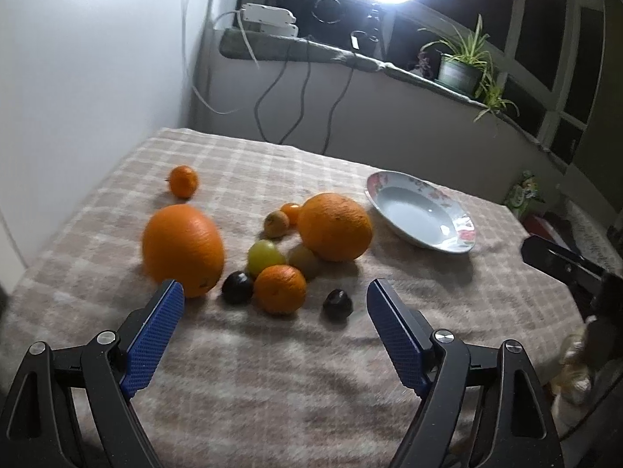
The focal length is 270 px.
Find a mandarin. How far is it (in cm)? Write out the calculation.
Pixel: (280, 289)
Endpoints: (254, 290), (306, 290)
Size in pixels = 306 - 254 = 52 px
Actual size: about 3.9 cm
Distance = focal length * actual size / size in pixels = 270 * 3.9 / 52 = 20.2 cm
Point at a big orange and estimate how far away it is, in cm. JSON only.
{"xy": [183, 249], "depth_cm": 17.3}
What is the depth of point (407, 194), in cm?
38.4
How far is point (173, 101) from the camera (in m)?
0.526
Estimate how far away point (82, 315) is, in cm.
15.6
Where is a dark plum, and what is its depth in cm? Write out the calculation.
Pixel: (238, 288)
Endpoints: (221, 287), (253, 287)
Size in pixels = 253 - 221 = 32 px
Actual size: about 2.5 cm
Distance = focal length * actual size / size in pixels = 270 * 2.5 / 32 = 21.1 cm
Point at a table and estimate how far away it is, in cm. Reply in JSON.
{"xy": [281, 391], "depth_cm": 15.0}
